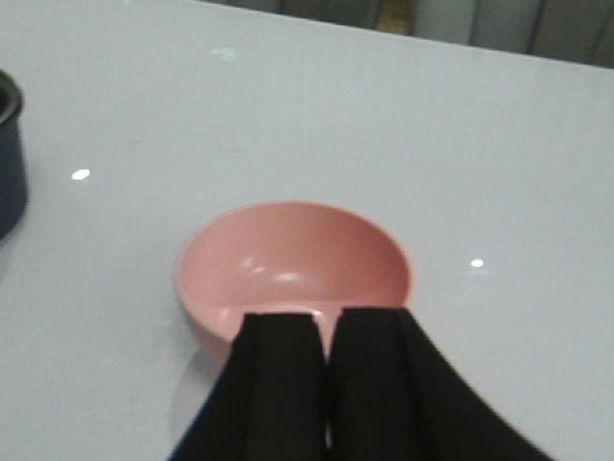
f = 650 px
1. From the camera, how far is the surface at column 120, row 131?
Approx. 23.9in.
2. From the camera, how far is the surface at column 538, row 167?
Approx. 23.6in.
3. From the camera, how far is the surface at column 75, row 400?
Approx. 14.2in.
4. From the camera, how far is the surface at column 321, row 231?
Approx. 16.4in.
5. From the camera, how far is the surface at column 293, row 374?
Approx. 3.8in.
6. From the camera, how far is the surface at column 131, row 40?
Approx. 31.7in.
